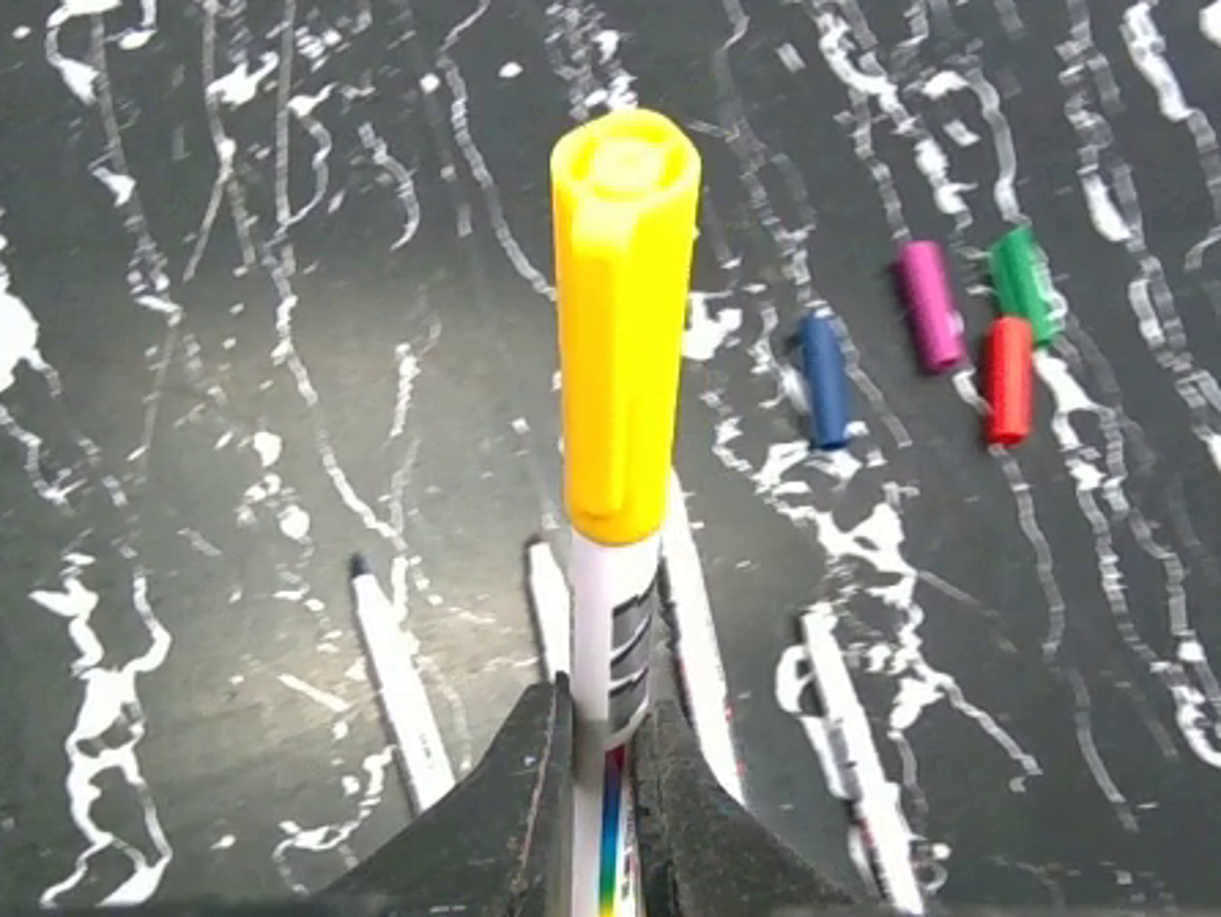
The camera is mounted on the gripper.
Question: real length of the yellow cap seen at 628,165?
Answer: 42 millimetres.

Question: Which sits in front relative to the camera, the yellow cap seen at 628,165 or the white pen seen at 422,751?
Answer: The yellow cap.

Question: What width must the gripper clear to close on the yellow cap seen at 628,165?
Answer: 11 millimetres.

